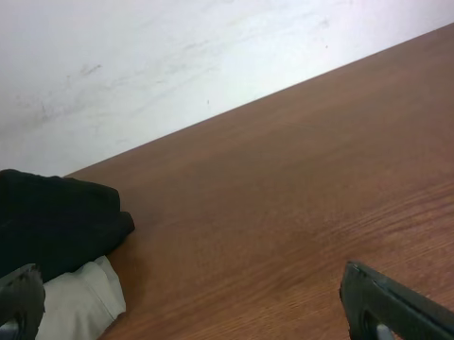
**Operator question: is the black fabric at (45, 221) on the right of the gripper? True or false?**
False

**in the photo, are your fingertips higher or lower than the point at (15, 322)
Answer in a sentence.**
The fingertips are higher in the photo.

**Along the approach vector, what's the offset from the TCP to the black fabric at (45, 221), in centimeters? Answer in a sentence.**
The gripper's remaining advance to be level with the black fabric at (45, 221) is 23.3 centimeters.

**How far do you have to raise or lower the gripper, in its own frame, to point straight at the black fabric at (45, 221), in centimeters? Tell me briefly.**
Move 14.6 centimeters down.

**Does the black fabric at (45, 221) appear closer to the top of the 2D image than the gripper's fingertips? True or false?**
True.

